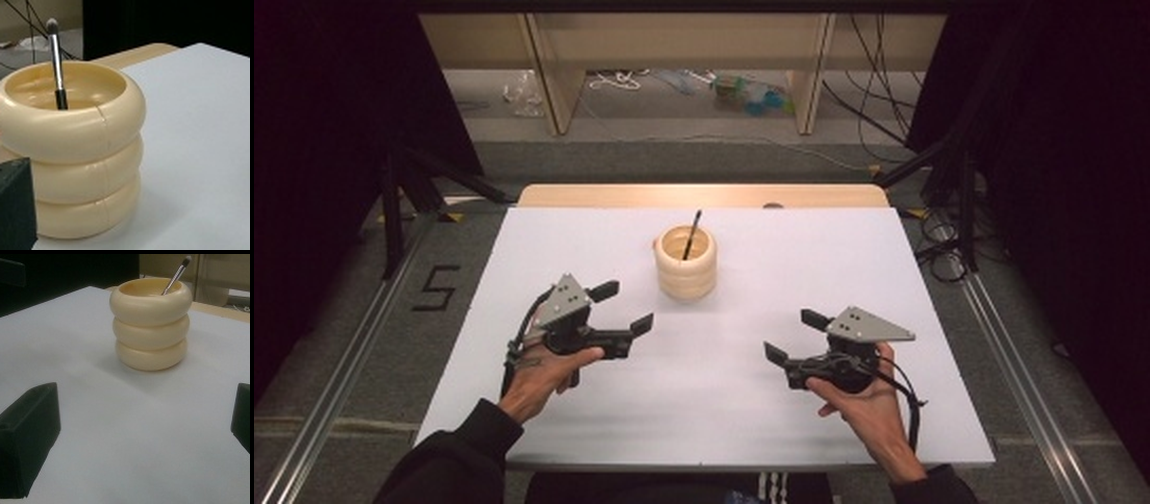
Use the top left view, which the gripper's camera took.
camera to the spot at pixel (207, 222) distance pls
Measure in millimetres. The depth is 268 mm.
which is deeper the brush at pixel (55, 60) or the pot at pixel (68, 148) My answer is the brush.
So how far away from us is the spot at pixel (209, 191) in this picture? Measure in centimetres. The spot at pixel (209, 191) sits about 30.1 cm away.
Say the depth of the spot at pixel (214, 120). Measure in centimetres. That's 41.2 cm.
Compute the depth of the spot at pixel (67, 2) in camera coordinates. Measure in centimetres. The camera is 178.1 cm from the spot at pixel (67, 2).
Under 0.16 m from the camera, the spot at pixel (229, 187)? No
